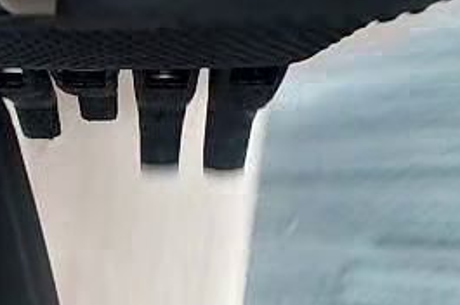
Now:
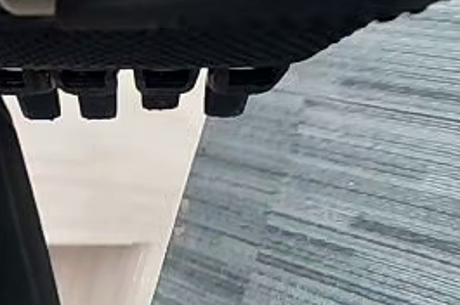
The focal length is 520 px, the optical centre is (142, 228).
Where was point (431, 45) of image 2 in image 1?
out of view
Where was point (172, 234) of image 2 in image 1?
out of view
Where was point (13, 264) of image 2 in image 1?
on the gripper
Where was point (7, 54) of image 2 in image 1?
on the gripper
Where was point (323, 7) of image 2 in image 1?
on the gripper
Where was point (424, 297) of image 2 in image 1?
out of view
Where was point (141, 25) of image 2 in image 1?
on the gripper
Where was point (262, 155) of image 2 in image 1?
out of view
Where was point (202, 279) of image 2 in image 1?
out of view
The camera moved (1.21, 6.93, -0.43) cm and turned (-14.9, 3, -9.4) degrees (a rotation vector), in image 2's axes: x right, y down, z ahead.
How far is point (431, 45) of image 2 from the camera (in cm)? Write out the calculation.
Match in image 1: out of view, so can't triangulate
Estimated depth ≈ 54.2 cm
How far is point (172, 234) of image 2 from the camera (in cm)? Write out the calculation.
Match in image 1: out of view, so can't triangulate
Estimated depth ≈ 69.5 cm
